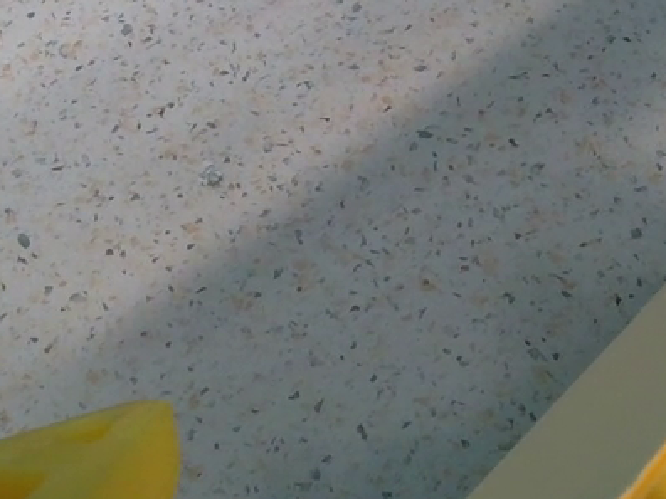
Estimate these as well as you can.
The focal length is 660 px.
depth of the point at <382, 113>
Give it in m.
I'd say 0.222 meters.
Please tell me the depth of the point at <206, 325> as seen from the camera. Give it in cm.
It's 20.4 centimeters away.
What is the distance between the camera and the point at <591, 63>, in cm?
Roughly 22.1 centimeters.
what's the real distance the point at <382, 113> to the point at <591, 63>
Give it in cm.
About 7.6 centimeters apart.
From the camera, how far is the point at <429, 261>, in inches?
The camera is 8.0 inches from the point at <429, 261>.
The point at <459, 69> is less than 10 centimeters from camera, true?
Nope.
